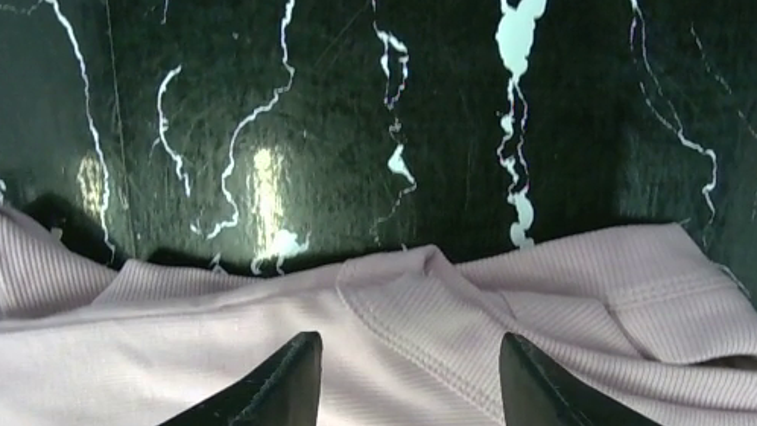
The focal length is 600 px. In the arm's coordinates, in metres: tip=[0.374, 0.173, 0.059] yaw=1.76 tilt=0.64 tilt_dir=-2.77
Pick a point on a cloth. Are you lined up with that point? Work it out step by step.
Cloth: at (69, 355)
Going straight down, the gripper lands at: (416, 328)
Error right in the picture ≈ -0.104 m
Error up in the picture ≈ -0.012 m
Picture right, in the arm's axes = (cos(yaw), sin(yaw)) = (cos(1.76), sin(1.76)) = (-0.188, 0.982)
Picture up, in the arm's axes = (-sin(yaw), cos(yaw)) = (-0.982, -0.188)
Move = error right × picture right + error up × picture up = -0.104 × (-0.188, 0.982) + (-0.012) × (-0.982, -0.188) = (0.031, -0.100) m
Target = tip + move = (0.374, 0.173) + (0.031, -0.100) = (0.405, 0.073) m
Length of the move = √(0.031² + (-0.100)²) = 0.105 m
Lined up (within 0.02 m)? 0.105 ≥ 0.02, so no
